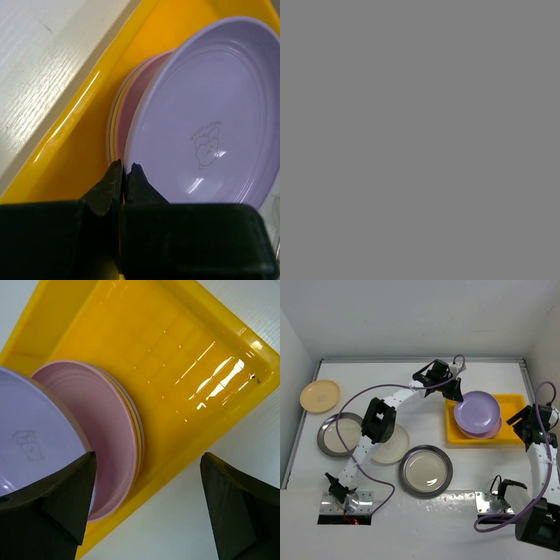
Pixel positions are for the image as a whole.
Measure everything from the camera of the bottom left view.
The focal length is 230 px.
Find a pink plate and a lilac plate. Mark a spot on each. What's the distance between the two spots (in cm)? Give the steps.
Pink plate: at (107, 426), depth ≈ 26.8 cm
Lilac plate: at (13, 437), depth ≈ 26.2 cm
Gap across the image ≈ 10.9 cm
Depth gap = 26.8 - 26.2 = 0.6 cm
Straight-line distance = sqrt(gap across the image^2 + depth gap^2) = sqrt(10.9^2 + 0.6^2) = 10.9 cm
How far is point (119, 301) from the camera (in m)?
0.274
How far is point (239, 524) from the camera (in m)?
0.086
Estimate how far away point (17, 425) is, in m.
0.253
